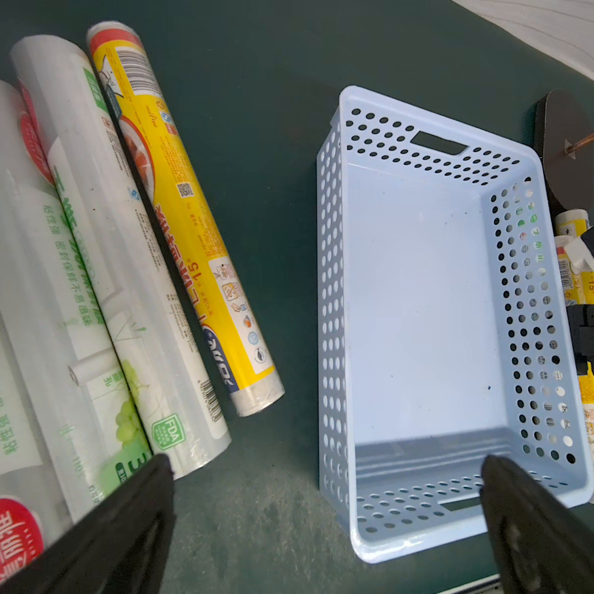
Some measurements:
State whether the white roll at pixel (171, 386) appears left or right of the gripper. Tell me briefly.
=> To line up with the white roll at pixel (171, 386), the gripper must shift left.
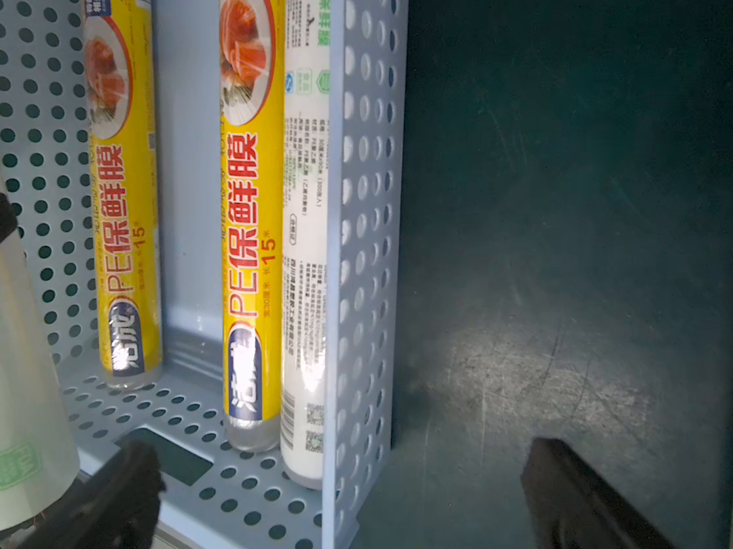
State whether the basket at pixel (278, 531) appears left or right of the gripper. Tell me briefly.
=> To line up with the basket at pixel (278, 531), the gripper must shift left.
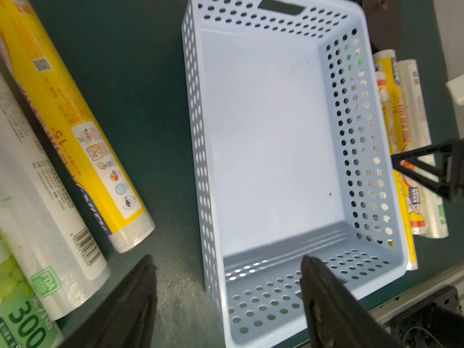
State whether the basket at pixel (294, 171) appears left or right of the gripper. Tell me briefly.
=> To line up with the basket at pixel (294, 171), the gripper must shift right.
